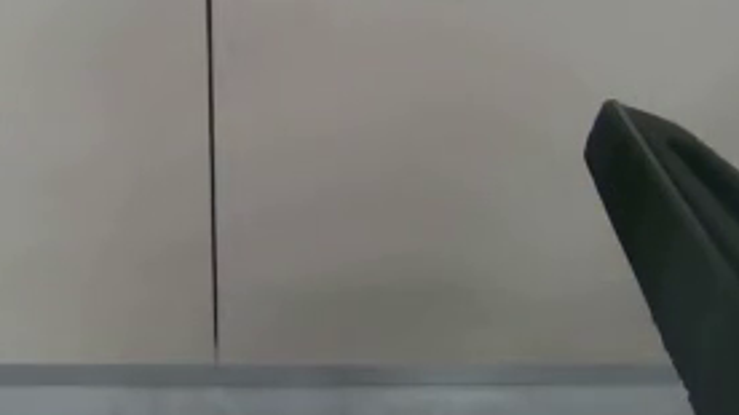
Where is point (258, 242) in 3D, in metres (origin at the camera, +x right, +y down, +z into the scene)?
(-0.077, 0.023, 0.584)

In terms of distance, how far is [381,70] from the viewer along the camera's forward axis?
1.628 ft

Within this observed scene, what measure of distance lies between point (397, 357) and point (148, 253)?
0.228 m

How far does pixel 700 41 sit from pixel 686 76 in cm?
2.4

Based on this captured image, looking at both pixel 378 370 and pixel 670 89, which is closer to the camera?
pixel 670 89

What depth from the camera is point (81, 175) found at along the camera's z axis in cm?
51.8

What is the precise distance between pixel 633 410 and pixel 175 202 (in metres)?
0.499

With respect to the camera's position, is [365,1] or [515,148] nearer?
[365,1]

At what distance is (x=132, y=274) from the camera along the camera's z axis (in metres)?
0.591

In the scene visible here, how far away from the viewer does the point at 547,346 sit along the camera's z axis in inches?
28.24

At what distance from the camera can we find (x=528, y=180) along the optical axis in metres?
0.578

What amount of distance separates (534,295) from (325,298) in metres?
0.153

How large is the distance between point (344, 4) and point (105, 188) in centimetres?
19.2

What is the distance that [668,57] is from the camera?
1.715 ft

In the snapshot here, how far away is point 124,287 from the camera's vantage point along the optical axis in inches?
23.58

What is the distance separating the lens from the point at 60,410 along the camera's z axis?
745 mm

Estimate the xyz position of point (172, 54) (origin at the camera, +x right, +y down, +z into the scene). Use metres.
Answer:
(-0.109, -0.084, 0.463)

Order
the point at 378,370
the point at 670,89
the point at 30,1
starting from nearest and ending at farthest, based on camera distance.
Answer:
the point at 30,1, the point at 670,89, the point at 378,370

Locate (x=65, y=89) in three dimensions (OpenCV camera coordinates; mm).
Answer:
(-173, -67, 469)

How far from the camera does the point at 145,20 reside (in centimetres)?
44.5

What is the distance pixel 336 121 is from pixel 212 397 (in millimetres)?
368

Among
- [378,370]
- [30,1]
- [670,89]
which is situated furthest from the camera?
[378,370]
